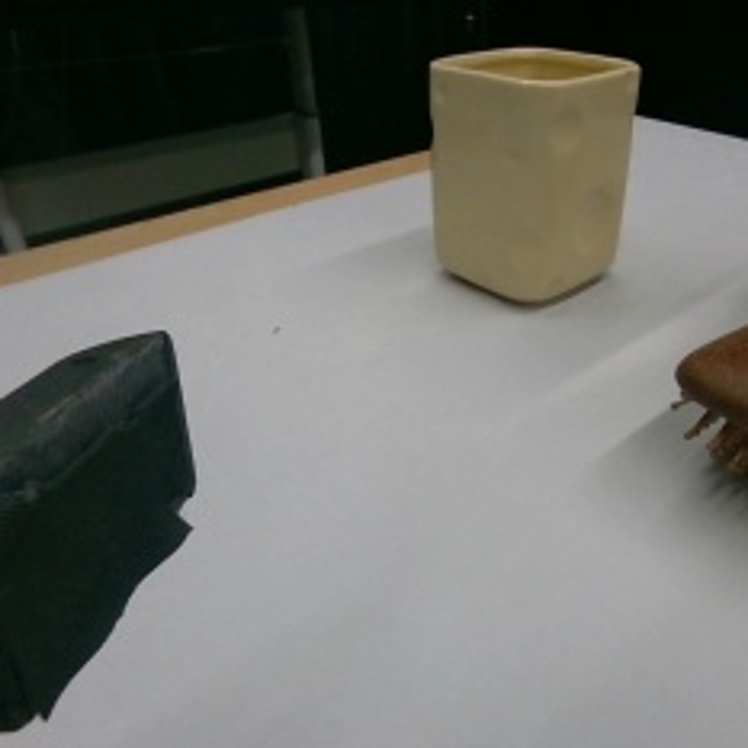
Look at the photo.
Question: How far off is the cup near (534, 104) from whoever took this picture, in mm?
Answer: About 297 mm from the camera.

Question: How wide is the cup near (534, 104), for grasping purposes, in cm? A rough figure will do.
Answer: It measures about 10 cm.

